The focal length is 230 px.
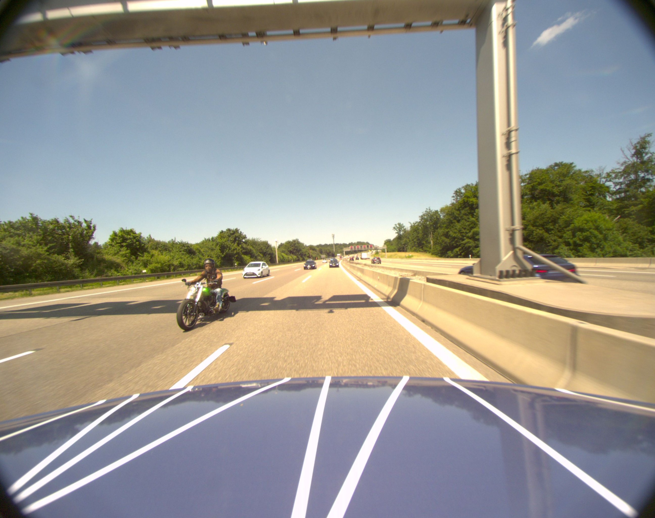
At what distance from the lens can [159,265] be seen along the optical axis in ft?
95.0

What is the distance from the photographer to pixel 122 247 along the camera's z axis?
29.7m

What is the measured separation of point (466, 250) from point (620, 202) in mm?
30993

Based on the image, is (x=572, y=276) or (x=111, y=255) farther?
(x=111, y=255)

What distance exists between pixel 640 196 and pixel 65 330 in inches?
3384

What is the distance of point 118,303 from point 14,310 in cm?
354

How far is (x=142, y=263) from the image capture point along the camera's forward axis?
28824 millimetres

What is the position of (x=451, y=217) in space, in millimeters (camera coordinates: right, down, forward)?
(41452, -14845, 77626)

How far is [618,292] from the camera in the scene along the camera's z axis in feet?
18.0

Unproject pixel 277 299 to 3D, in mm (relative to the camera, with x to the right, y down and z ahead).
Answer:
(-2146, 1610, 9676)

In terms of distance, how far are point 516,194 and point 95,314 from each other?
86096 millimetres

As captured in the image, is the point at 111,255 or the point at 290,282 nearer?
the point at 290,282

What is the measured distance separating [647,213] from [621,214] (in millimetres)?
7894

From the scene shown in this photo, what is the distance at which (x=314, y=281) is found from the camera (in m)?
17.5

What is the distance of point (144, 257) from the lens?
96.8 feet

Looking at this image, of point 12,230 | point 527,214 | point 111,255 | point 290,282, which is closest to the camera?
point 290,282

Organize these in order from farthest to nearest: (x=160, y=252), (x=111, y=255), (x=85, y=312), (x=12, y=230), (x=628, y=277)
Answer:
(x=160, y=252) → (x=111, y=255) → (x=12, y=230) → (x=85, y=312) → (x=628, y=277)

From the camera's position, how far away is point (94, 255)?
2342cm

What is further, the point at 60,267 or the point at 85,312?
the point at 60,267

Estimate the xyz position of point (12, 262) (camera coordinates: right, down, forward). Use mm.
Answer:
(-23001, 45, 16711)

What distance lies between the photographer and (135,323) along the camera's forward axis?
644cm

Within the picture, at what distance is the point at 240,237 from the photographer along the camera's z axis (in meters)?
61.9

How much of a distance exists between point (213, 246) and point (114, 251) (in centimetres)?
1937
